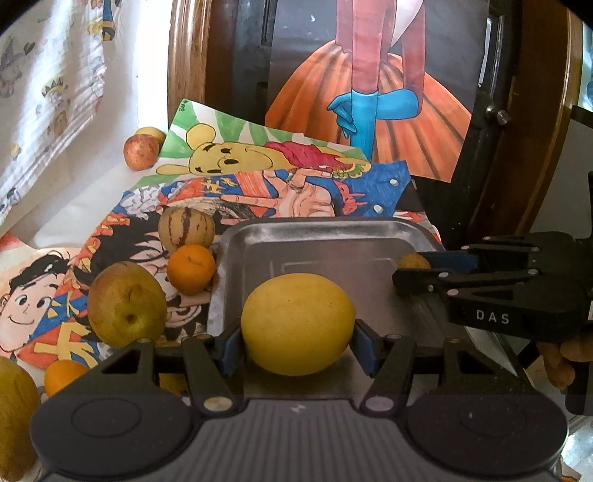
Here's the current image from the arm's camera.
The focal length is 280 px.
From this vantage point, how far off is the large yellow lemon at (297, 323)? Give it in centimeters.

Roughly 11.7 centimeters from the viewpoint.

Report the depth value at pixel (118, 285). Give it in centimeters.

12.2 centimeters or so.

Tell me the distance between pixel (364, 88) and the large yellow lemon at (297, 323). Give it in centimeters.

It's about 69.9 centimeters.

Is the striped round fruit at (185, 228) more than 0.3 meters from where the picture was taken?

No

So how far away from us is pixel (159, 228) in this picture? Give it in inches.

Estimated at 8.1 inches.

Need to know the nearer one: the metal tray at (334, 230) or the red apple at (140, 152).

Looks like the metal tray.

